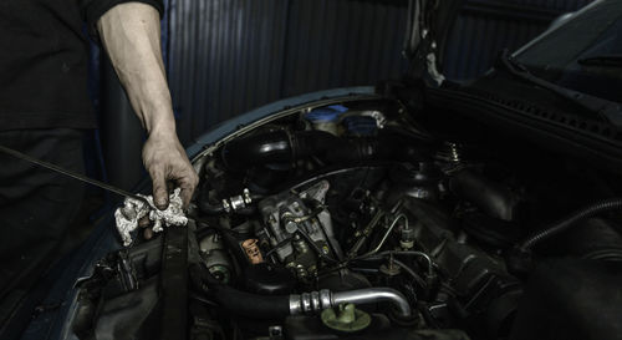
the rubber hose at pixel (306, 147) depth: 1.3 m.
